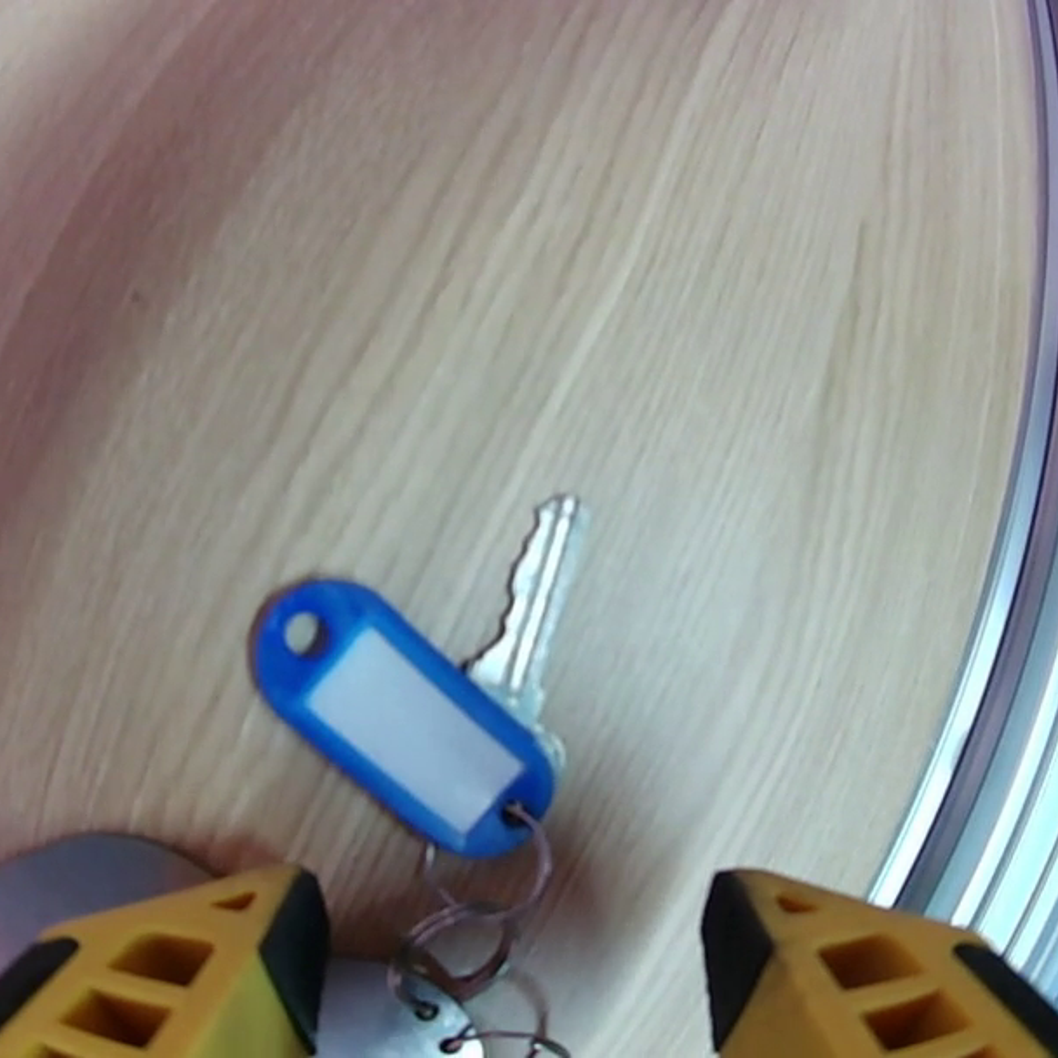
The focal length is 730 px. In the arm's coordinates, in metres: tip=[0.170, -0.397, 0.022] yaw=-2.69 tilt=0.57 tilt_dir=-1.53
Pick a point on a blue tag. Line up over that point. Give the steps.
Blue tag: pixel (409, 712)
Where the gripper would land: (504, 865)
Gap right in the image ≈ -0.014 m
Gap up in the image ≈ 0.026 m
Image right, in the arm's axes = (cos(yaw), sin(yaw)) = (cos(-2.69), sin(-2.69)) = (-0.900, -0.436)
Image up, in the arm's axes = (-sin(yaw), cos(yaw)) = (0.436, -0.900)
Move = gap right × image right + gap up × image up = -0.014 × (-0.900, -0.436) + 0.026 × (0.436, -0.900) = (0.024, -0.017) m
Goal = tip + move = (0.170, -0.397) + (0.024, -0.017) = (0.194, -0.414) m
Distance to move = √(0.024² + (-0.017)²) = 0.029 m
Already lined up (within 0.02 m)? 0.029 ≥ 0.02, so no
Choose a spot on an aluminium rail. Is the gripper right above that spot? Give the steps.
Aluminium rail: pixel (1053, 663)
Where the gripper would land: (504, 865)
Gap right in the image ≈ 0.146 m
Gap up in the image ≈ 0.021 m
Image right, in the arm's axes = (cos(yaw), sin(yaw)) = (cos(-2.69), sin(-2.69)) = (-0.900, -0.436)
Image up, in the arm's axes = (-sin(yaw), cos(yaw)) = (0.436, -0.900)
Move = gap right × image right + gap up × image up = 0.146 × (-0.900, -0.436) + 0.021 × (0.436, -0.900) = (-0.122, -0.083) m
Goal = tip + move = (0.170, -0.397) + (-0.122, -0.083) = (0.048, -0.480) m
Distance to move = √((-0.122)² + (-0.083)²) = 0.148 m
Lined up (within 0.02 m)? 0.148 ≥ 0.02, so no
